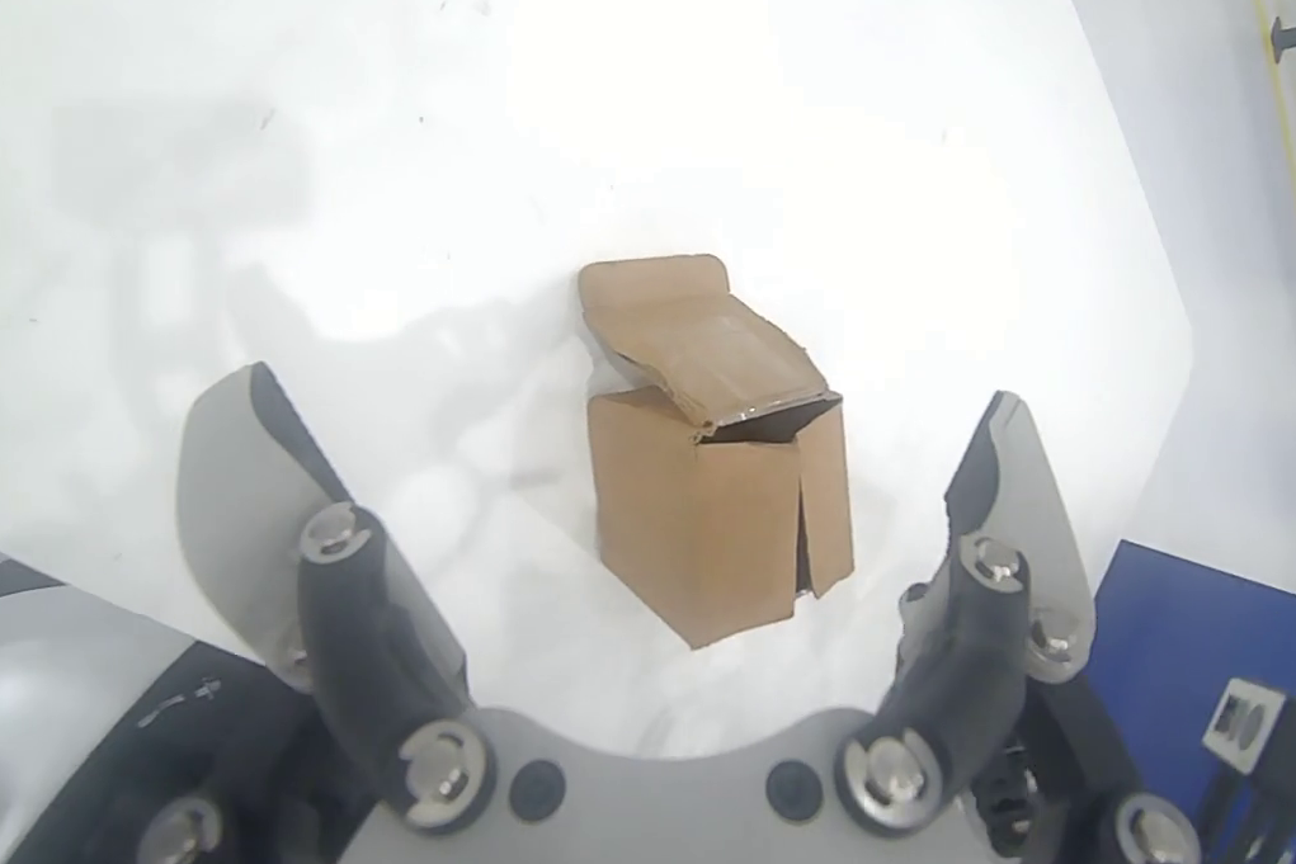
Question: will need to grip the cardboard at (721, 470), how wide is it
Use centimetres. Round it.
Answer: 10 centimetres

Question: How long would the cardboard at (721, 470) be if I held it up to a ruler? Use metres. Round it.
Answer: 0.16 metres

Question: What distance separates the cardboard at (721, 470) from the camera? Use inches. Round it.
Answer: 8 inches

